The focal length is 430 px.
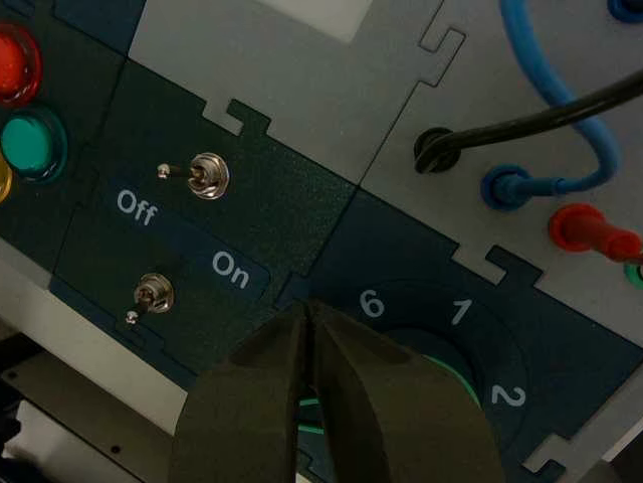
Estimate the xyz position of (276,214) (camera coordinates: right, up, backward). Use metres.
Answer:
(-0.016, 0.009, -0.152)

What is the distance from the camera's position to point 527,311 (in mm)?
140

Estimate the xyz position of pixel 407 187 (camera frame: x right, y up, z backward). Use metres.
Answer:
(0.027, 0.017, -0.140)

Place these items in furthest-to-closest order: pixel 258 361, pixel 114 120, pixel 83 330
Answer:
pixel 83 330
pixel 114 120
pixel 258 361

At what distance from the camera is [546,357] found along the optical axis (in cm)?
14.1

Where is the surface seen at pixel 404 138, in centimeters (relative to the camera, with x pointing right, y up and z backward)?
(2.6, 3.3, -13.8)

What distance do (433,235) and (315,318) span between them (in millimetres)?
48

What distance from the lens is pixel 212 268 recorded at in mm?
162

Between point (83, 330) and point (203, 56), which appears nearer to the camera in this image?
point (203, 56)

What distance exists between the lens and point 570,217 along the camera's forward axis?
0.13m

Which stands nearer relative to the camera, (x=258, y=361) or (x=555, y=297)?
(x=258, y=361)

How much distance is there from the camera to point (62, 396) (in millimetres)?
447

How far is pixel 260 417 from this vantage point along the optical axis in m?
0.07

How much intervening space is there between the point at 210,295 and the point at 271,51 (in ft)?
0.30

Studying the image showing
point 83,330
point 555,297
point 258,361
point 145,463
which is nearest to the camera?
point 258,361

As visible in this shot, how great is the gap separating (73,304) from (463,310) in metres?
0.16

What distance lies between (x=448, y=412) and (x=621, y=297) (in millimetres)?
90

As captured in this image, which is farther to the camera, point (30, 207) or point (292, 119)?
point (30, 207)

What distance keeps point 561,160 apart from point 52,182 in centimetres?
18.8

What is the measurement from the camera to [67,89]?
0.16m

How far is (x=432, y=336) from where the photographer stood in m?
0.14

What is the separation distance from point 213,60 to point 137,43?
0.03 metres

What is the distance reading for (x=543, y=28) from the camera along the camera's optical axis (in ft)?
0.41
